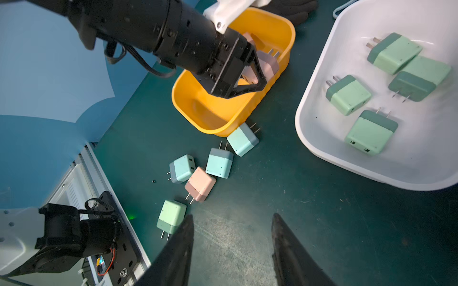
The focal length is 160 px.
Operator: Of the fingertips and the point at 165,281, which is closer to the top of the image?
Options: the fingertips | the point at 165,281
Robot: the fingertips
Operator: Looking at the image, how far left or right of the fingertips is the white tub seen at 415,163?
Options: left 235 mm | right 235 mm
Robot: right 235 mm
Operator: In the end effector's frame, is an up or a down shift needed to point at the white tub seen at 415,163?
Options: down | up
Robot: down
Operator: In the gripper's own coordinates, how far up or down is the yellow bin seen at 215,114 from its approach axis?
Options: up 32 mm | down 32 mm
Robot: down 32 mm
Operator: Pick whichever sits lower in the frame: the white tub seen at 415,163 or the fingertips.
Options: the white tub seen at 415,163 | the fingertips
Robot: the fingertips
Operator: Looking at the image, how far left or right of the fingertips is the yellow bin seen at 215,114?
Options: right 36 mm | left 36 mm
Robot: left 36 mm
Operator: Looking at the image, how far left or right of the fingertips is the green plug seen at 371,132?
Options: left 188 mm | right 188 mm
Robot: right 188 mm
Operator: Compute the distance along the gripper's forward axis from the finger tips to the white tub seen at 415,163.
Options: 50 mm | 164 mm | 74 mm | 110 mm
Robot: 110 mm
